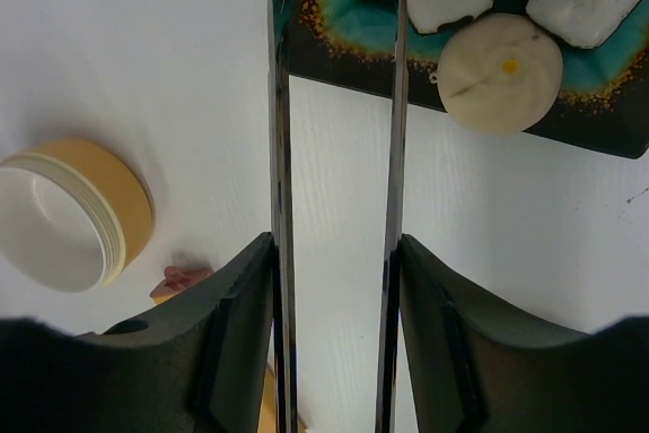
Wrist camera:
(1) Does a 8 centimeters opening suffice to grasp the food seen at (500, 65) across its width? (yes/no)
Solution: Yes
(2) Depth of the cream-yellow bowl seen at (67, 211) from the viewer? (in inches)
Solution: 14.9 inches
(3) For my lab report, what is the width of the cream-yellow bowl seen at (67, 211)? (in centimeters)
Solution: 10.9 centimeters
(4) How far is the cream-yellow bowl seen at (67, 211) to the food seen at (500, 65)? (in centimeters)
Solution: 36.5 centimeters
